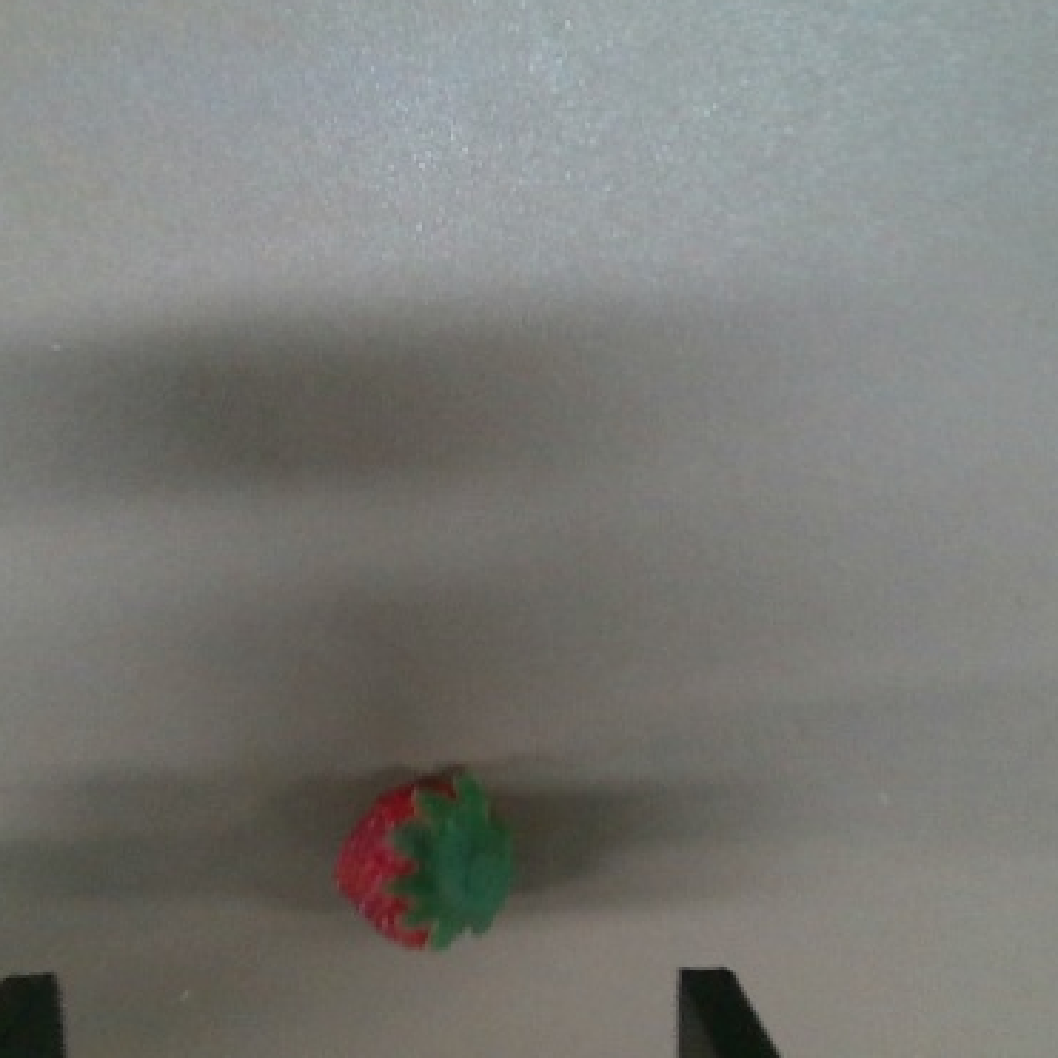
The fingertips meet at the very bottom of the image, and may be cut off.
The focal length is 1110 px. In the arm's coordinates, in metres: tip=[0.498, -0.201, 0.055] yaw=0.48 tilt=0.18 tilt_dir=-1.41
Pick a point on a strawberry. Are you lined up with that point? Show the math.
Strawberry: pixel (429, 859)
Spot straight below the gripper: (400, 851)
Error right in the picture: about 0.005 m
Error up in the picture: about -0.001 m
Picture right, in the arm's axes = (cos(yaw), sin(yaw)) = (cos(0.48), sin(0.48)) = (0.887, 0.462)
Picture up, in the arm's axes = (-sin(yaw), cos(yaw)) = (-0.462, 0.887)
Move = error right * picture right + error up * picture up = 0.005 * (0.887, 0.462) + (-0.001) * (-0.462, 0.887) = (0.005, 0.001) m
Target = tip + move = (0.498, -0.201) + (0.005, 0.001) = (0.503, -0.200) m
Length of the move = sqrt(0.005^2 + 0.001^2) = 0.005 m
Lined up (within 0.02 m)? 0.005 < 0.02, so yes
